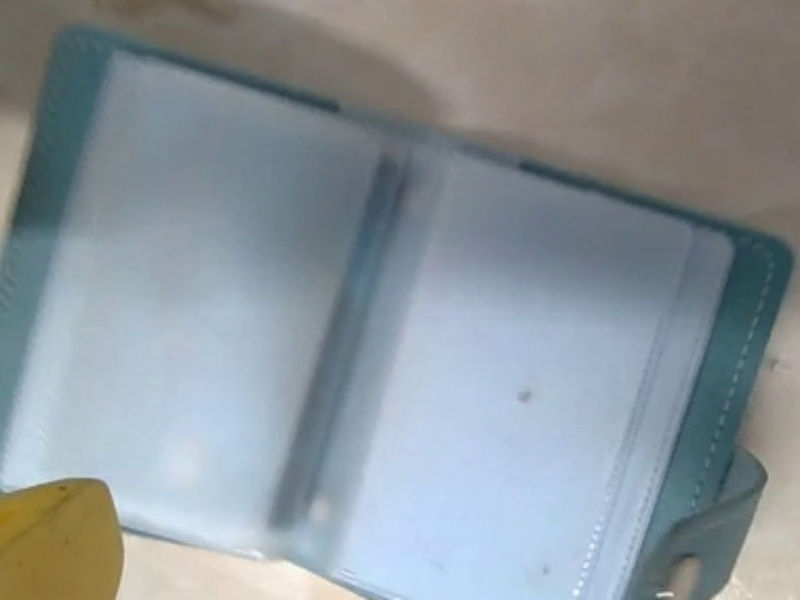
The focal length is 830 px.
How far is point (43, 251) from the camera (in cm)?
16.9
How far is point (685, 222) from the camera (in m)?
0.17
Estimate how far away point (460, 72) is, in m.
0.18
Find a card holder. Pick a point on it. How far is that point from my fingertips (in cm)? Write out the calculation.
Where the fingertips would meet: pixel (473, 519), depth ≈ 9.3 cm
Card holder: pixel (422, 367), depth ≈ 18.1 cm
Ahead = object depth - fingertip depth = 18.1 - 9.3 = 8.8 cm
Right of the fingertips ≈ -1.1 cm
Down from the fingertips ≈ 0.0 cm
Straight-line distance = √(ahead² + right² + down²) = √(8.8² + (-1.1)² + 0.0²) = 8.9 cm
